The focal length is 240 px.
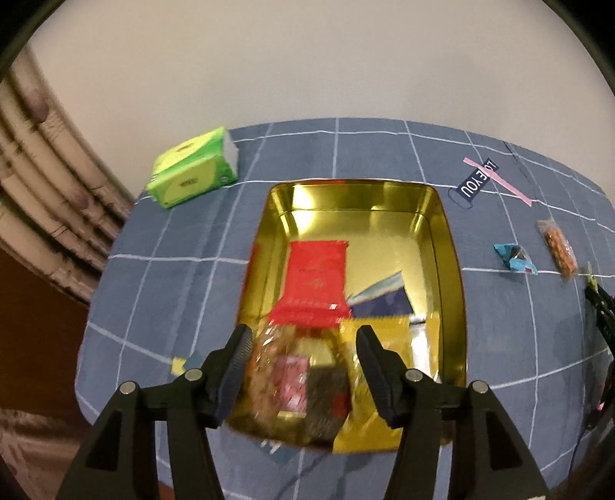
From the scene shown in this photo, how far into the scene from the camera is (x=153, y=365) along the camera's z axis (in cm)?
21.3

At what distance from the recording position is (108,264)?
0.31 metres

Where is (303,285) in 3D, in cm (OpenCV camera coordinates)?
(0.0, 1.6, 18.6)

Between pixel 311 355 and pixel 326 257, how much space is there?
0.293 ft

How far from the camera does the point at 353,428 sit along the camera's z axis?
0.409ft

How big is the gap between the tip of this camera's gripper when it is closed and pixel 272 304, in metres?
0.10

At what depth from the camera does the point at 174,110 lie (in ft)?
1.23

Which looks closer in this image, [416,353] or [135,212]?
[416,353]

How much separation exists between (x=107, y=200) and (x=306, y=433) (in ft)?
2.80

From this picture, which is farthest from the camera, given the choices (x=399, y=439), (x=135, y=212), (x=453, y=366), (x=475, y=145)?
(x=135, y=212)

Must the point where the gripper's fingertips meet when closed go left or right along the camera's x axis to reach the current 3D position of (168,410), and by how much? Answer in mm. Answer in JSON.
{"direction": "left", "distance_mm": 41}

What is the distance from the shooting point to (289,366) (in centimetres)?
17.3

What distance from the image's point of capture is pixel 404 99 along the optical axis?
30.8 cm

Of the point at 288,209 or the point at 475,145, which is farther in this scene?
the point at 475,145

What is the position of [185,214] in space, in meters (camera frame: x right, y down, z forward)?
(-0.175, -0.076, 0.314)

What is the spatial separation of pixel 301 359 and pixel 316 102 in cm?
40.7

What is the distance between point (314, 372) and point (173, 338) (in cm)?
16.3

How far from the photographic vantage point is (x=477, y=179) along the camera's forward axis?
10.18 inches

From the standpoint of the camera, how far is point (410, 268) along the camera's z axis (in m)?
0.22

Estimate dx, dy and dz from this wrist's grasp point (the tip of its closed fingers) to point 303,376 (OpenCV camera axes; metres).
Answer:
(0.001, 0.051, 0.038)

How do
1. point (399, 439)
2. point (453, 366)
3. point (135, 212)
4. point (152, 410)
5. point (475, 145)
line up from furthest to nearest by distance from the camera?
point (135, 212) > point (475, 145) > point (453, 366) > point (399, 439) > point (152, 410)

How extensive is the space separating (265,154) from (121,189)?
25.11 inches

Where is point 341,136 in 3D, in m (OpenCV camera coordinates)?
(0.061, -0.210, 0.339)

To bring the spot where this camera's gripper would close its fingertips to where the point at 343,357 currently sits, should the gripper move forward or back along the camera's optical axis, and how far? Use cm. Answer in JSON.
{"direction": "forward", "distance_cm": 2.3}

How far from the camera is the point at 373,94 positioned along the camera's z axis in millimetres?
316

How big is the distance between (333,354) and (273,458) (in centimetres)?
11.5

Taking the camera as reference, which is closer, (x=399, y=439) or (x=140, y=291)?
(x=399, y=439)
